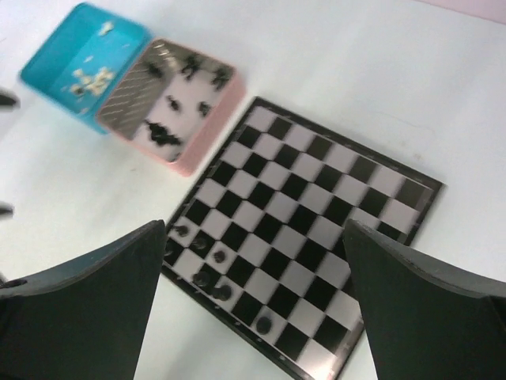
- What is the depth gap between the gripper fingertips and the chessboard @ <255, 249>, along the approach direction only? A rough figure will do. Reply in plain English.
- 108 mm more.
